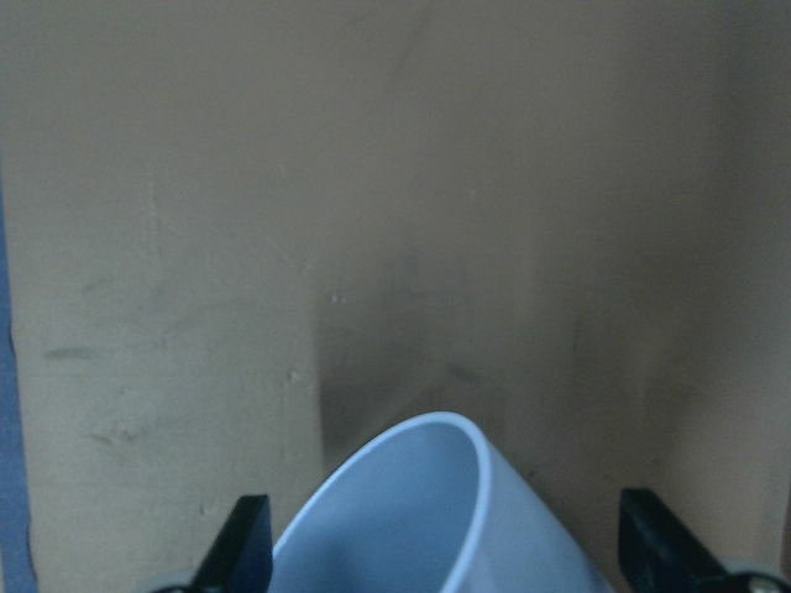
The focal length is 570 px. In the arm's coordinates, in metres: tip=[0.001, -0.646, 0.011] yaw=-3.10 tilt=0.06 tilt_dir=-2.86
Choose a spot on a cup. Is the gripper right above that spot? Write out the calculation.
Cup: at (427, 512)
Going straight down, the gripper lands at: (440, 505)
Error right in the picture ≈ -0.004 m
Error up in the picture ≈ -0.004 m
Picture right, in the arm's axes = (cos(yaw), sin(yaw)) = (cos(-3.10), sin(-3.10)) = (-0.999, -0.042)
Picture up, in the arm's axes = (-sin(yaw), cos(yaw)) = (0.042, -0.999)
Move = error right * picture right + error up * picture up = -0.004 * (-0.999, -0.042) + (-0.004) * (0.042, -0.999) = (0.004, 0.004) m
Goal = tip + move = (0.001, -0.646) + (0.004, 0.004) = (0.005, -0.642) m
Length of the move = sqrt(0.004^2 + 0.004^2) = 0.006 m
Lined up (within 0.02 m)? 0.006 < 0.02, so yes
